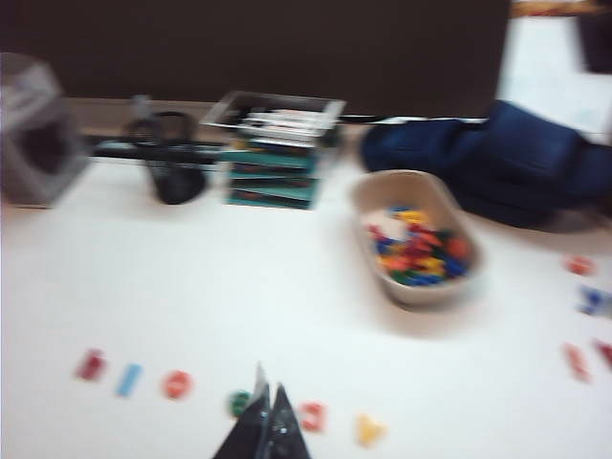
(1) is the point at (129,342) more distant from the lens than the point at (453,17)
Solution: Nope
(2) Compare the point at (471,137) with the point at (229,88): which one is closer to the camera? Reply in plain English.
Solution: The point at (471,137), it seems.
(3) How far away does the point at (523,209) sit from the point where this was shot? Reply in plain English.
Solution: Looks like 50.8 centimeters.
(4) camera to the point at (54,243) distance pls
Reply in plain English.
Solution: Roughly 58.6 centimeters.
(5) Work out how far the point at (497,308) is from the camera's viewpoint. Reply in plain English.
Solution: It's about 44.4 centimeters away.
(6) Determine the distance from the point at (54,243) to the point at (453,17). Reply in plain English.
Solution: Estimated: 60.8 centimeters.
